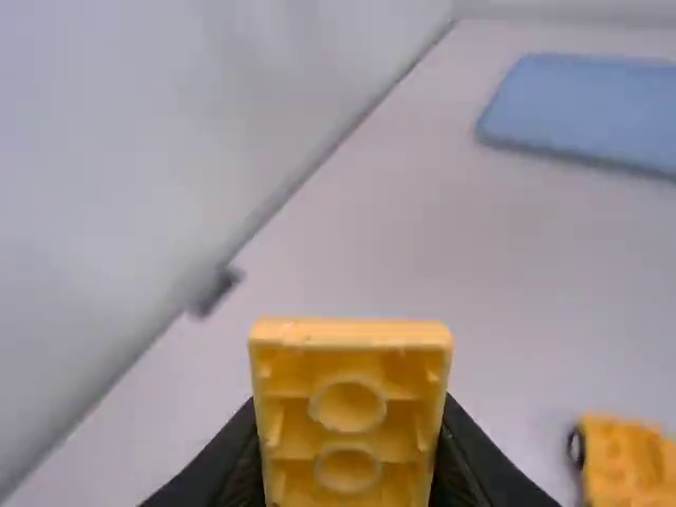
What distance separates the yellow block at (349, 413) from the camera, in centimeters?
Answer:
About 7.1 centimeters.
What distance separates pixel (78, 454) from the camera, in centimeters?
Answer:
About 33.5 centimeters.
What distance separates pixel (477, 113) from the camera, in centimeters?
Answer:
About 60.9 centimeters.
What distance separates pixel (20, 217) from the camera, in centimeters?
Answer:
About 29.5 centimeters.
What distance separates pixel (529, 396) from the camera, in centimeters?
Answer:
About 32.6 centimeters.
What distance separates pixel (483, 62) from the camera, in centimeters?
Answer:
About 71.7 centimeters.
